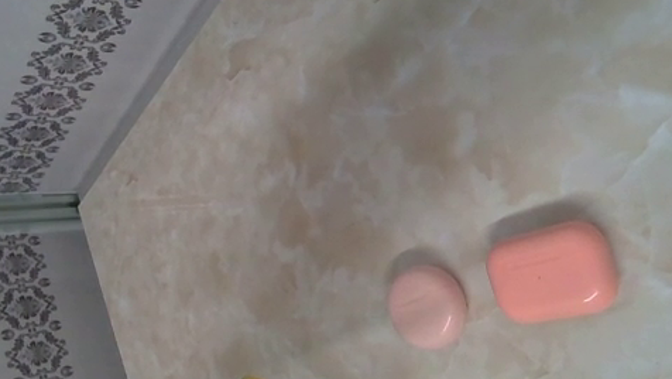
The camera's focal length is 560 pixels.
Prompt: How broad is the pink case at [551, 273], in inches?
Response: Probably around 2.3 inches.

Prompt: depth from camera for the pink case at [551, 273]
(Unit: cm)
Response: I'd say 26.4 centimeters.

